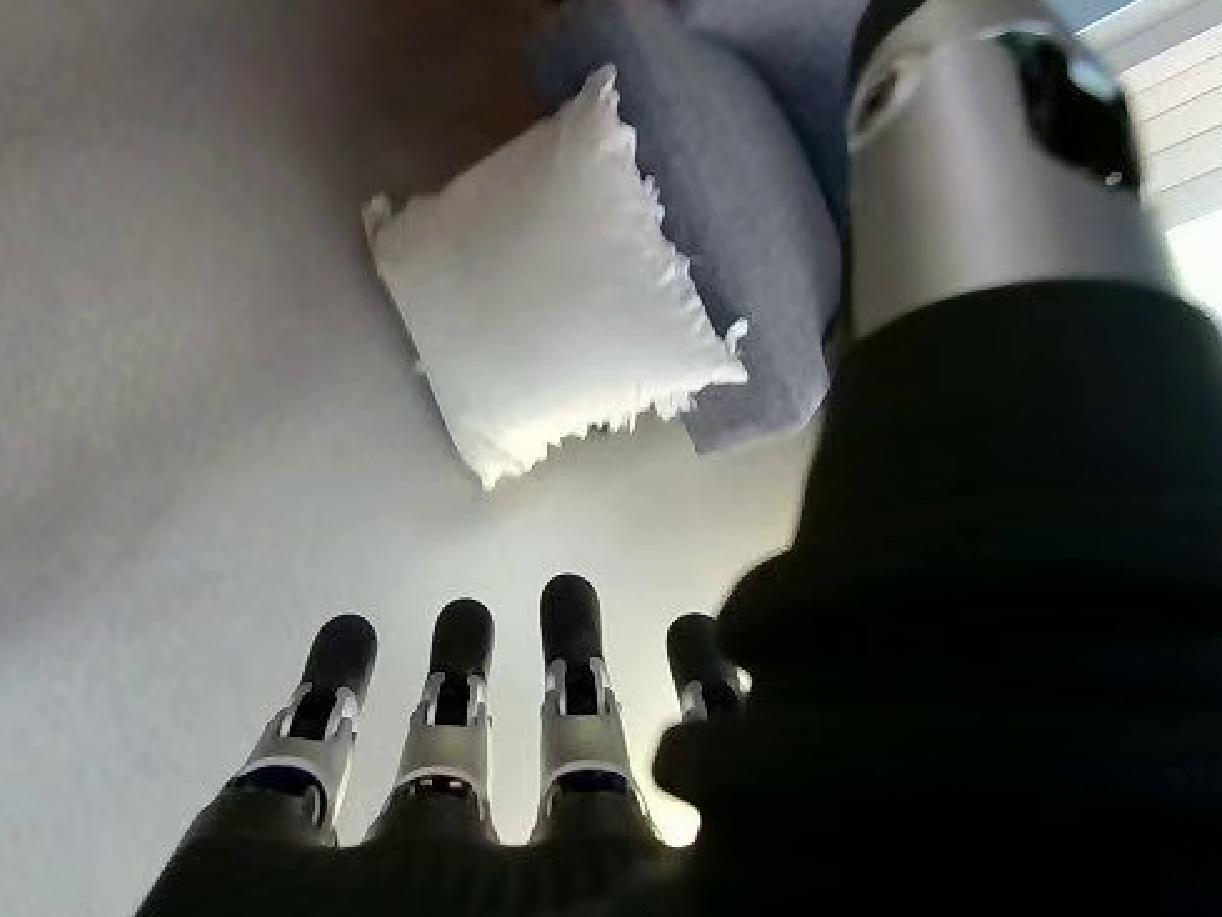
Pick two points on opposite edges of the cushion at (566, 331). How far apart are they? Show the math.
True size ≈ 35.7 cm
Opposite edges: (489, 158), (608, 425)
Apparent size = √((608 - 489)² + (425 - 158)²) = 292 px
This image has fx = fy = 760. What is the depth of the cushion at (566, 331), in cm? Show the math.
Distance = focal length × true size / apparent size = 760 × 35.7 / 292 = 92.9 cm
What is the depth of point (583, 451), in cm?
128.3
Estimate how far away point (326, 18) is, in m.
1.13
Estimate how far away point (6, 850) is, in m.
0.58
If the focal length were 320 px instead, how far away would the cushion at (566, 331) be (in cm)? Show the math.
Distance = focal length × true size / apparent size = 320 × 35.7 / 292 = 39.1 cm
